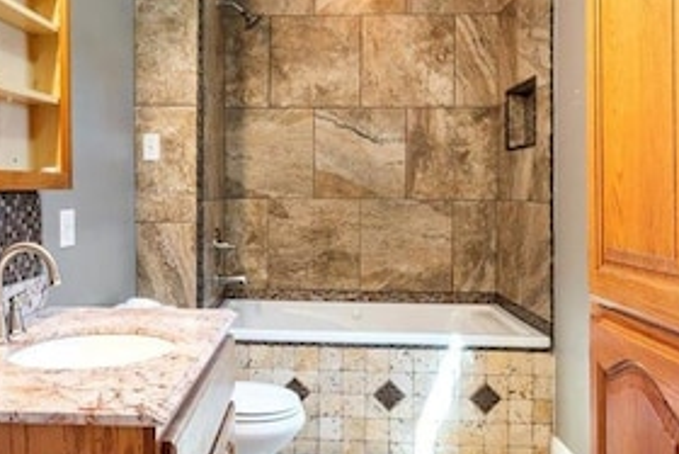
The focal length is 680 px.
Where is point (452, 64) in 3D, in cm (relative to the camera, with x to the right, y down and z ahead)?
(61, -92, 385)

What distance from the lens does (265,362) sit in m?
3.07

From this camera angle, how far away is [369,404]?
309cm

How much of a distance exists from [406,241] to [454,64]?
1.03m

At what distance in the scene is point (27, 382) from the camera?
114 centimetres

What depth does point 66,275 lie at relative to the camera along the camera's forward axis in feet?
6.93

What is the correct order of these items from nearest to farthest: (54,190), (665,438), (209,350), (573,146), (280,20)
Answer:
(665,438) < (209,350) < (54,190) < (573,146) < (280,20)

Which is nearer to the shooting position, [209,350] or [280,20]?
[209,350]

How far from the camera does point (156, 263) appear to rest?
297cm

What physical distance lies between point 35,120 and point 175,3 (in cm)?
141

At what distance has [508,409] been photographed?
3.09 metres

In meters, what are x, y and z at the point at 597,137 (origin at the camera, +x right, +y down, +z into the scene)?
(0.50, -0.18, 1.39)

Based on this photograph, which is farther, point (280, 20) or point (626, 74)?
point (280, 20)

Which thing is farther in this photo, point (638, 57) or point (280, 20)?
point (280, 20)

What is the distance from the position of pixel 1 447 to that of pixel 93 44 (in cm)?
174

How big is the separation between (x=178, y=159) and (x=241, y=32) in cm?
120

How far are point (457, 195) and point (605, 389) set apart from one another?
8.43 feet

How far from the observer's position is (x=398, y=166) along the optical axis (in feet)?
12.8

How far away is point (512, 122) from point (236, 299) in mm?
1796

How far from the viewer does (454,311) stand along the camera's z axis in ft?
12.7

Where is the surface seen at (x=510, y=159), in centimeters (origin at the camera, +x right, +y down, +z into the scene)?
(89, -37, 374)

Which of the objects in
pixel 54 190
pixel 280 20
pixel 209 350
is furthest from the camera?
pixel 280 20

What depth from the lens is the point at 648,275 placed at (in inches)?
47.0
